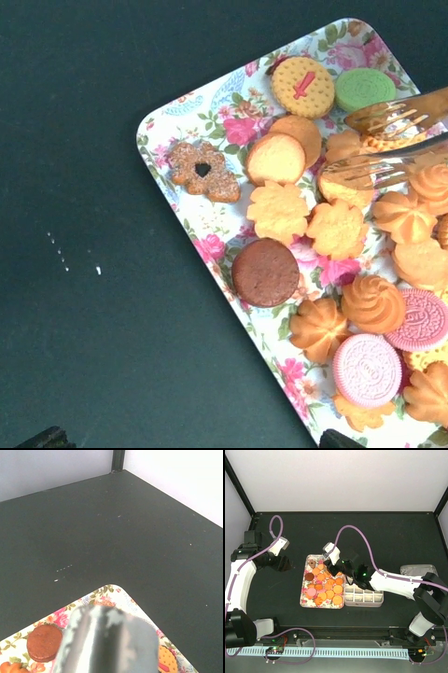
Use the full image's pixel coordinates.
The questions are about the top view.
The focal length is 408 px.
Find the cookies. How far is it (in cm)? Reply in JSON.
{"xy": [373, 303], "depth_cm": 26.1}
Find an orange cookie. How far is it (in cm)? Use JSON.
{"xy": [347, 147], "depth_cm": 28.8}
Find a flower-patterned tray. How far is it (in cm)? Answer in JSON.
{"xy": [172, 173], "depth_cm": 28.2}
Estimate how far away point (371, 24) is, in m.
0.338
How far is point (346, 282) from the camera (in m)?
0.285
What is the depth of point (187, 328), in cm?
26.9
